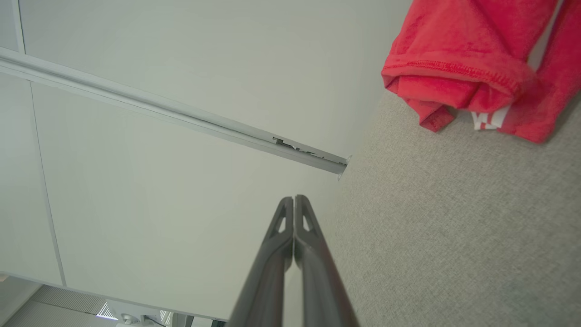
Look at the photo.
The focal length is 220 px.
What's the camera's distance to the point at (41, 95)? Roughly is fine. About 26 inches.
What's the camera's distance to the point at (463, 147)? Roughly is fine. About 7 inches.
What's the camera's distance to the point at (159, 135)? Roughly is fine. About 29 inches.
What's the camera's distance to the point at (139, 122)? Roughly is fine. About 28 inches.
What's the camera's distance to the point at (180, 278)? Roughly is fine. About 41 inches.
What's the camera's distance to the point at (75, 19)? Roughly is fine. About 22 inches.
